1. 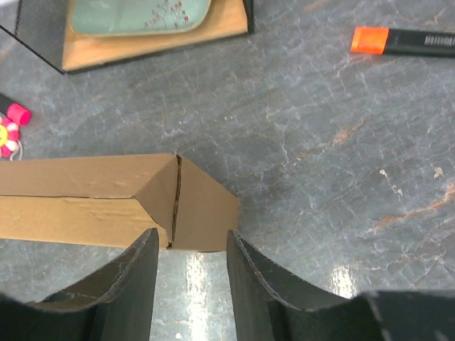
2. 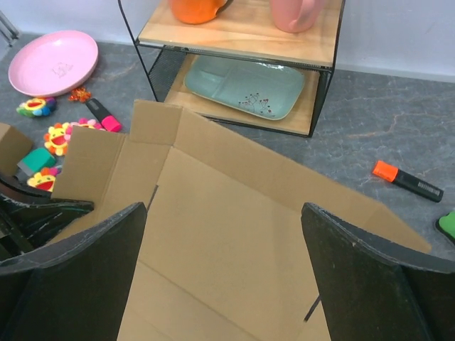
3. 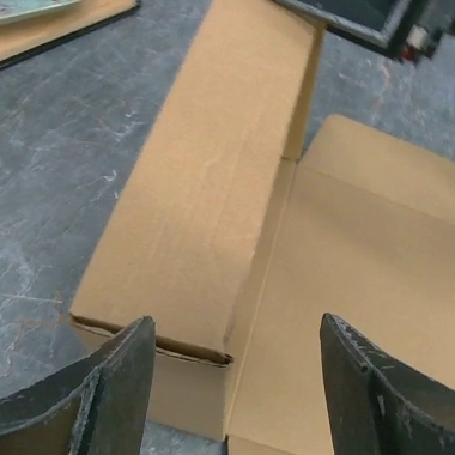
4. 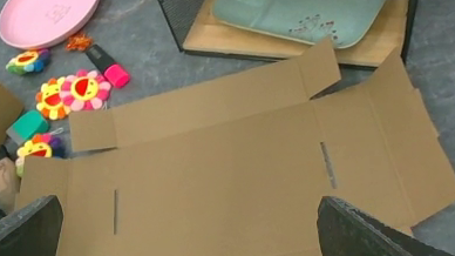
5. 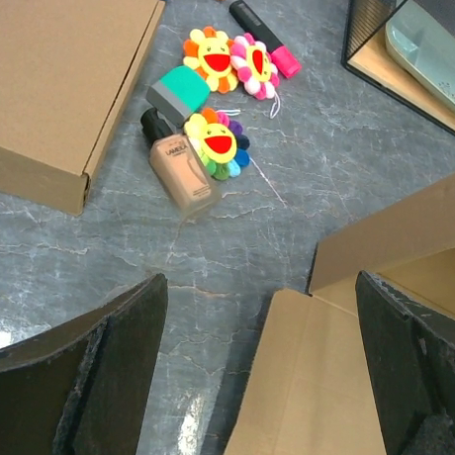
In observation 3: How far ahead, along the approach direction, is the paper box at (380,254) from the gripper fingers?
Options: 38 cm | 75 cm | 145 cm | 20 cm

20 cm

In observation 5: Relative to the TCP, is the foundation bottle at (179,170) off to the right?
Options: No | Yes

No

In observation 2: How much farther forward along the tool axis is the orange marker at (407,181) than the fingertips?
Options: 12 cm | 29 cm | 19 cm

19 cm

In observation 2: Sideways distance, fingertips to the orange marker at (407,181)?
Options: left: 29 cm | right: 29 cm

right: 29 cm

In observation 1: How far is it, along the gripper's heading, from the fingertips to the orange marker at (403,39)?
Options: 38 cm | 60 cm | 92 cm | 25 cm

25 cm

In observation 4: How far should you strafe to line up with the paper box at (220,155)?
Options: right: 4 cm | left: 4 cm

right: 4 cm

